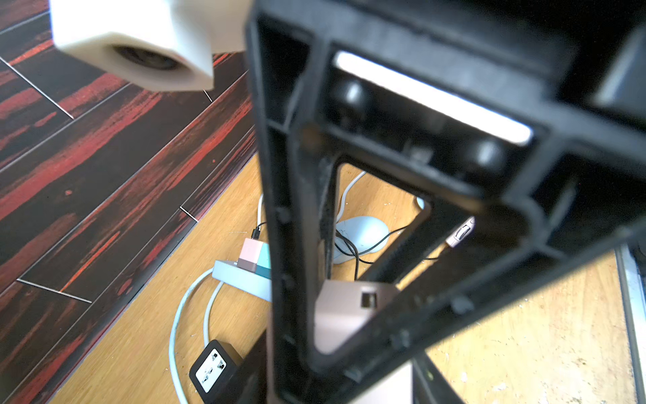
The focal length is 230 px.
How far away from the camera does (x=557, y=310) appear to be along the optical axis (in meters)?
0.24

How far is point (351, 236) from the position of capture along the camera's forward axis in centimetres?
33.2

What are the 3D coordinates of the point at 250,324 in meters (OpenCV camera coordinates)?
(-0.122, 0.169, 0.341)

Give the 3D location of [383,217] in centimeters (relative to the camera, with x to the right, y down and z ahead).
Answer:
(8.7, 2.0, 37.5)

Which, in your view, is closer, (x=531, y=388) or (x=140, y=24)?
(x=140, y=24)

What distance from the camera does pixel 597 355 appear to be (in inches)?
8.36

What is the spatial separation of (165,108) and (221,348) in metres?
0.45

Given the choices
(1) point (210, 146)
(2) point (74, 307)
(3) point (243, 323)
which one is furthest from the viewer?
(1) point (210, 146)

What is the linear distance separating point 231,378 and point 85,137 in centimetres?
52.3

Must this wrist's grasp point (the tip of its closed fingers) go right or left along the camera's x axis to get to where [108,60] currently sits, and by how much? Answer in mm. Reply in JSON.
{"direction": "left", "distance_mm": 60}

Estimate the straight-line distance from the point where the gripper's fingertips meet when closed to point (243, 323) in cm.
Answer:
30.8

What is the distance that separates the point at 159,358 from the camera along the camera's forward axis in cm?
35.8

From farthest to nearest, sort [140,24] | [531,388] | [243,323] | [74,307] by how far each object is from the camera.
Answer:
[74,307], [243,323], [531,388], [140,24]

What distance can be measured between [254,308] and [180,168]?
360 millimetres

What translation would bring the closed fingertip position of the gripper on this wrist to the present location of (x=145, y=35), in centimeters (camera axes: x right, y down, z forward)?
(-4.7, -9.0, -3.9)

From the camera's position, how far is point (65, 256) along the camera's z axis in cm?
38.5

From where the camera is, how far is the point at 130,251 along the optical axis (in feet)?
1.51

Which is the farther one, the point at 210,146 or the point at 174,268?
the point at 210,146

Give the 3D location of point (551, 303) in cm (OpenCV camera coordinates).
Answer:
(23.8, 10.0, 24.4)

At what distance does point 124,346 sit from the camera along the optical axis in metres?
0.40

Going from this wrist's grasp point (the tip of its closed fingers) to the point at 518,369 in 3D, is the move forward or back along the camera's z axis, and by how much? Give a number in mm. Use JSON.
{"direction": "forward", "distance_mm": 129}

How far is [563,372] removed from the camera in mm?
213

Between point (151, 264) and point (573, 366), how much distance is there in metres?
0.69

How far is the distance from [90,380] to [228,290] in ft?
0.86

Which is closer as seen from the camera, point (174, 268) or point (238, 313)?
point (238, 313)

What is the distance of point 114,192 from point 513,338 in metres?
0.65

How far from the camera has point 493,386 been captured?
22.2 centimetres
